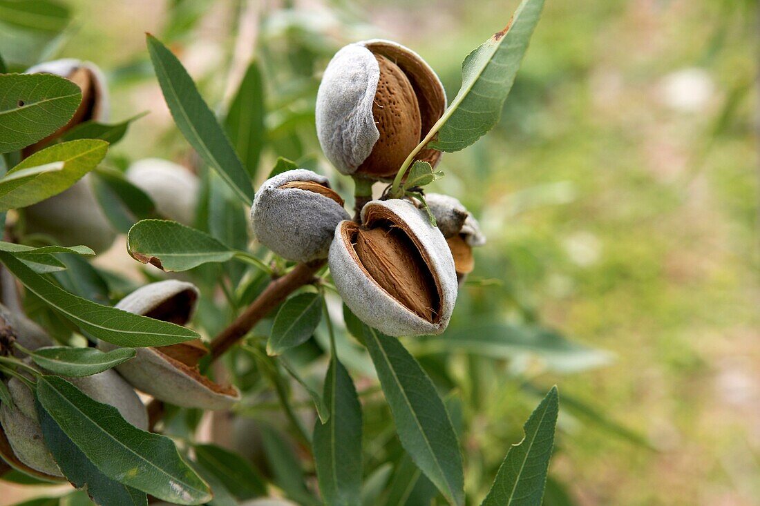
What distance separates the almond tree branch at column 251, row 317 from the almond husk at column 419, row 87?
3 inches
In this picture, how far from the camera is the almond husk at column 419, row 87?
12 inches
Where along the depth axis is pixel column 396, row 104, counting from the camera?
11 inches
